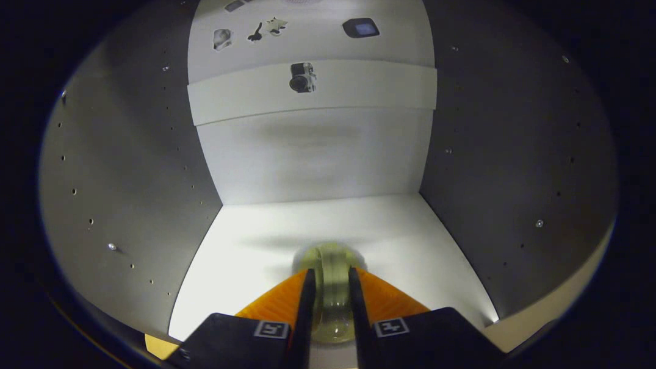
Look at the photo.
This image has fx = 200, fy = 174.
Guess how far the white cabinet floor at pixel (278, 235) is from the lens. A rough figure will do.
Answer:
Looks like 249 millimeters.
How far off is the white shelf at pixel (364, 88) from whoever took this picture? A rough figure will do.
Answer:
About 228 millimeters.
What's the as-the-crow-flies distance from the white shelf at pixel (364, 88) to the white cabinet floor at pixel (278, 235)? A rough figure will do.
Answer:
approx 245 millimeters
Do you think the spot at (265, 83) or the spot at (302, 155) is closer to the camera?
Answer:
The spot at (265, 83), by the look of it.
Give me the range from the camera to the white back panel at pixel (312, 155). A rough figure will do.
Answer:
It's 276 millimeters away.
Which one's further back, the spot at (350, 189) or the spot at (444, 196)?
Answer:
The spot at (350, 189), I'd say.
